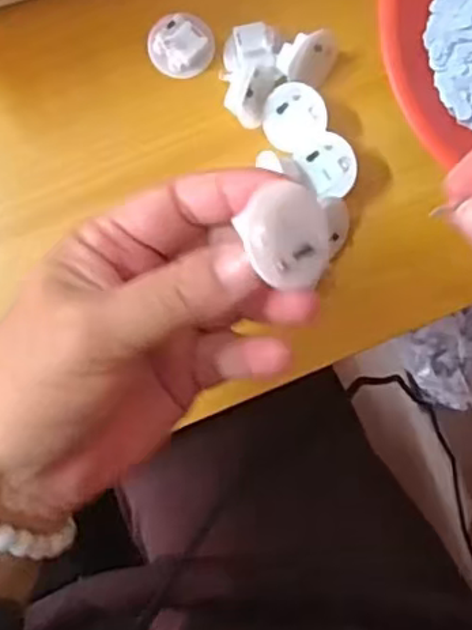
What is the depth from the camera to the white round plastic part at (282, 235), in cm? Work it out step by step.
Edges: (282, 178), (282, 292)
Real size parallel to the image plane ≈ 3.6 cm
Size in the image = 292 − 178 = 114 px
Focal length ≈ 770 px
Distance from the camera = focal length × real size ÷ size in the image = 770 × 3.6 ÷ 114 = 24.3 cm
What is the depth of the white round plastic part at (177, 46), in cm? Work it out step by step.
Edges: (146, 46), (216, 47)
Real size parallel to the image plane ≈ 3.5 cm
Size in the image = √((216 − 146)² + (47 − 46)²) = 70 px
Distance from the camera = focal length × real size ÷ size in the image = 770 × 3.5 ÷ 70 = 38.5 cm
